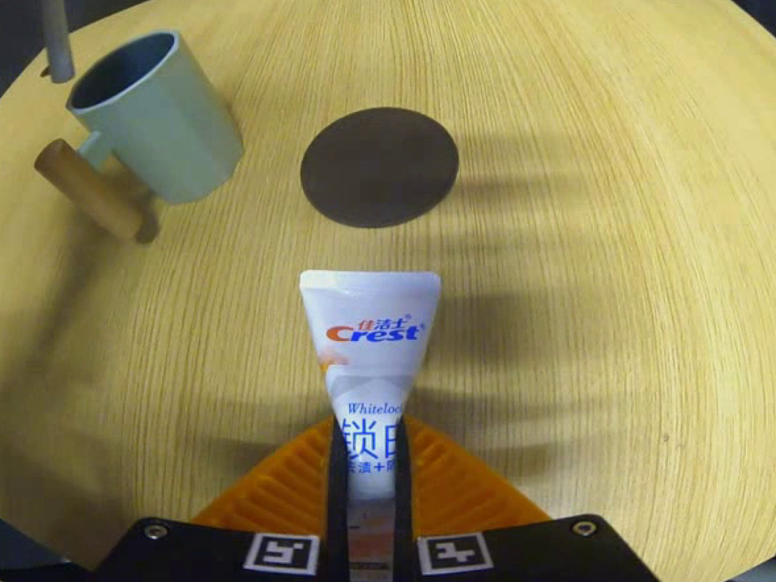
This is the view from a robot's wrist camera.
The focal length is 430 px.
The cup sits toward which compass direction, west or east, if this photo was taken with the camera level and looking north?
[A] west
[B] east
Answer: [A]
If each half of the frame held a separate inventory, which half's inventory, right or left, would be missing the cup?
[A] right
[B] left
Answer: [A]
